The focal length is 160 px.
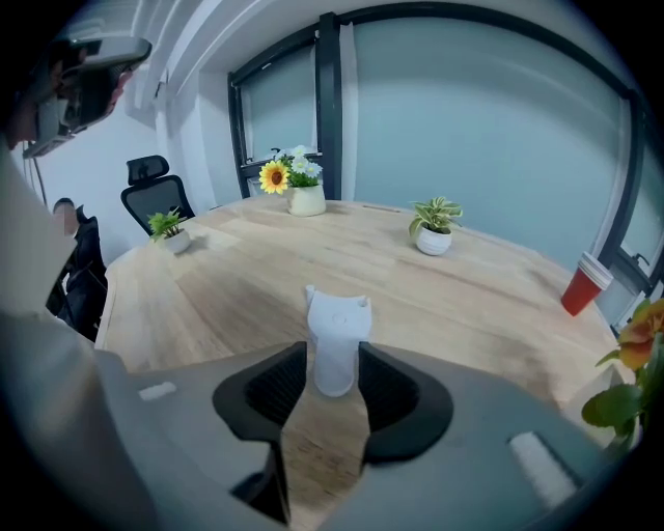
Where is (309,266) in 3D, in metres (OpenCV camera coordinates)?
(-0.032, 0.001, 0.223)

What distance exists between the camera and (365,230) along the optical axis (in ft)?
1.060

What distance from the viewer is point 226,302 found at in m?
0.165

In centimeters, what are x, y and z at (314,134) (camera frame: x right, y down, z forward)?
(-10.0, -77.6, 75.7)

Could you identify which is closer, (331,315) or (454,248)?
(331,315)

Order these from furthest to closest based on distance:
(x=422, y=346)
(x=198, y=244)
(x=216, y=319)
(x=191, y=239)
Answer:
(x=191, y=239) → (x=198, y=244) → (x=216, y=319) → (x=422, y=346)

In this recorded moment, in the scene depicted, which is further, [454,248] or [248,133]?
[248,133]

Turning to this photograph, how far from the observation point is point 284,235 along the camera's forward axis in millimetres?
310

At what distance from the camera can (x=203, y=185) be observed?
3.302ft

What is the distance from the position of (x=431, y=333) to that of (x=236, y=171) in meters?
1.588

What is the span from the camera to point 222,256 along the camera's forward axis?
0.825 ft

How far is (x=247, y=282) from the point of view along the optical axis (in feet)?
0.637

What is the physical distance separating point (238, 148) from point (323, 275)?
1.465 metres

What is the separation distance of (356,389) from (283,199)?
26.17 inches

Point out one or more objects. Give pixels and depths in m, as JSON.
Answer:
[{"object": "tape measure", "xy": [335, 332], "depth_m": 0.108}]

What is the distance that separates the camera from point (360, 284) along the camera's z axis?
0.188 m

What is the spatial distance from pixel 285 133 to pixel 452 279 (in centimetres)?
120.9

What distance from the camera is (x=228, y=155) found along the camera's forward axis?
97.6cm
